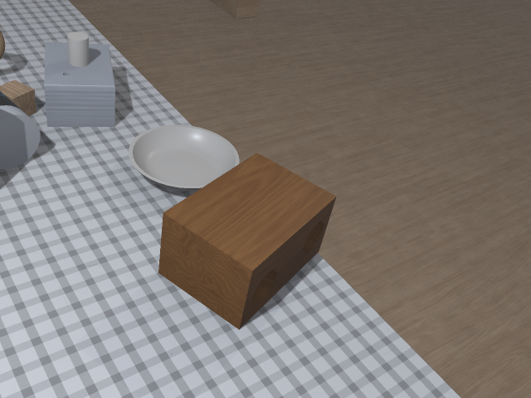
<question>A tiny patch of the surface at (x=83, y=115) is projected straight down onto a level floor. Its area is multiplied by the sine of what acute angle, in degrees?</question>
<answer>0</answer>
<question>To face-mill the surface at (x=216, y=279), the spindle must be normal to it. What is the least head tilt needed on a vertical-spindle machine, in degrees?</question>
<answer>90</answer>
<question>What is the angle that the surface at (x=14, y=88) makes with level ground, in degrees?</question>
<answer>0</answer>
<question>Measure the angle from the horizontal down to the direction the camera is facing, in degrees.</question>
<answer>38</answer>
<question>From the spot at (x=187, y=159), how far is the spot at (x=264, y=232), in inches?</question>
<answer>6</answer>
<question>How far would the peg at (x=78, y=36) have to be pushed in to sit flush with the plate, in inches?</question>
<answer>1</answer>
